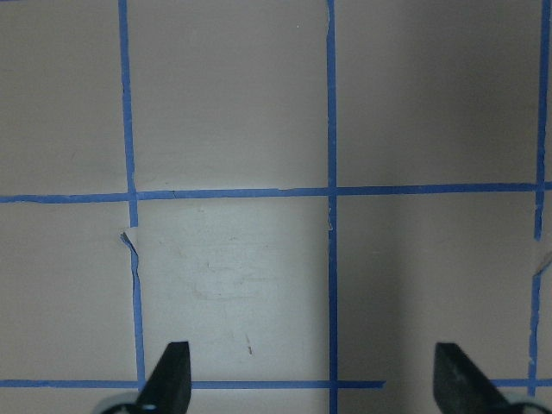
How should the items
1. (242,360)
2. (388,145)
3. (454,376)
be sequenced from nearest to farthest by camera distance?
(454,376) → (388,145) → (242,360)

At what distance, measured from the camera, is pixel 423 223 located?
474mm

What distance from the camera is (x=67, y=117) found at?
0.48 m

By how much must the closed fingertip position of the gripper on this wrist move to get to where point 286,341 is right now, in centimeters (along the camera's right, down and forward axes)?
(-0.3, 10.9, 33.3)

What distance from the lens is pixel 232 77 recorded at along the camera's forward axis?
466mm

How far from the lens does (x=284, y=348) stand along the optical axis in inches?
19.46

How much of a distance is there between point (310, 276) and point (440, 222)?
16.7cm

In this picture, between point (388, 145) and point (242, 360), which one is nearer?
point (388, 145)

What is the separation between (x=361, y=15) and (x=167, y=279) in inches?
15.28

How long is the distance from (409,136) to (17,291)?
51.7cm

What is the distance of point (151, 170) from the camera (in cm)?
48.0

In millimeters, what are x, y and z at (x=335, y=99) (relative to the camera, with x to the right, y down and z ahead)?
(64, -124, 464)

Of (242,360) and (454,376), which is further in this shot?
(242,360)

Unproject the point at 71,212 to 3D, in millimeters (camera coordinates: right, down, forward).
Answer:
(-256, 8, 488)

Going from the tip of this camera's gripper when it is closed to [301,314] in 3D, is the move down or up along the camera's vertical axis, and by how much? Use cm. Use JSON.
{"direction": "down", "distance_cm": 7.4}

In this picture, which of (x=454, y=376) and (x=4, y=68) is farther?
(x=4, y=68)

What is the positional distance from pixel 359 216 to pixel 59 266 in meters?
0.38

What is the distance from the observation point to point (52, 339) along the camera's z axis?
50.4 cm

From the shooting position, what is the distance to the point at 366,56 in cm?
45.9

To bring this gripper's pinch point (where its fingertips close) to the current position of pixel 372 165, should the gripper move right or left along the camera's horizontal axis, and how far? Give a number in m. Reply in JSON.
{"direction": "right", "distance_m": 0.097}

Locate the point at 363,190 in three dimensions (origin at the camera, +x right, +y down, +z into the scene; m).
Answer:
(0.099, -0.019, 0.473)

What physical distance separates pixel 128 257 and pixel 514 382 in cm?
49.8

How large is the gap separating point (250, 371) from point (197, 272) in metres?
0.14

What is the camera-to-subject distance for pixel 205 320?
0.49 m

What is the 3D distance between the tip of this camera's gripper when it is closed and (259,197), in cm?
32.7

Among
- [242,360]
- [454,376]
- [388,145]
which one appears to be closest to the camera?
[454,376]

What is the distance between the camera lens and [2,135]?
48.2 centimetres
